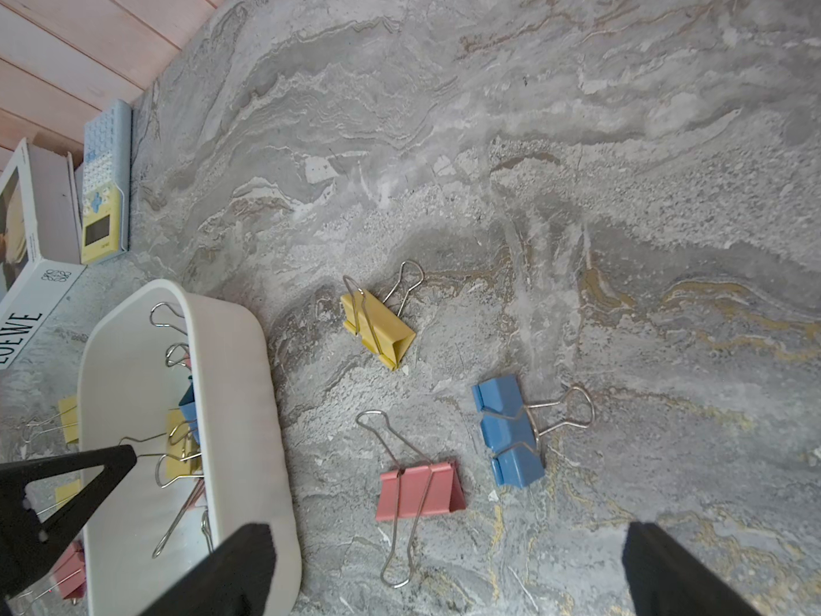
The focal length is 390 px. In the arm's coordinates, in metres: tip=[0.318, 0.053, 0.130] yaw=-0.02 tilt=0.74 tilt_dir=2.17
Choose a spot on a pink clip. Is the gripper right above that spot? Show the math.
Pink clip: pixel (445, 499)
Where the gripper would land: (563, 453)
Offset right in the image ≈ -0.062 m
Offset up in the image ≈ -0.026 m
Image right, in the arm's axes = (cos(yaw), sin(yaw)) = (cos(-0.02), sin(-0.02)) = (1.000, -0.020)
Image up, in the arm's axes = (-sin(yaw), cos(yaw)) = (0.020, 1.000)
Move = offset right × image right + offset up × image up = -0.062 × (1.000, -0.020) + (-0.026) × (0.020, 1.000) = (-0.063, -0.025) m
Target = tip + move = (0.318, 0.053) + (-0.063, -0.025) = (0.255, 0.028) m
Distance to move = √((-0.063)² + (-0.025)²) = 0.068 m
Lined up (within 0.02 m)? 0.068 ≥ 0.02, so no
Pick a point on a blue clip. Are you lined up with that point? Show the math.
Blue clip: pixel (506, 424)
Where the gripper would land: (563, 453)
Offset right in the image ≈ -0.024 m
Offset up in the image ≈ 0.015 m
Image right, in the arm's axes = (cos(yaw), sin(yaw)) = (cos(-0.02), sin(-0.02)) = (1.000, -0.020)
Image up, in the arm's axes = (-sin(yaw), cos(yaw)) = (0.020, 1.000)
Move = offset right × image right + offset up × image up = -0.024 × (1.000, -0.020) + 0.015 × (0.020, 1.000) = (-0.024, 0.015) m
Target = tip + move = (0.318, 0.053) + (-0.024, 0.015) = (0.294, 0.068) m
Distance to move = √((-0.024)² + 0.015²) = 0.028 m
Lined up (within 0.02 m)? 0.028 ≥ 0.02, so no
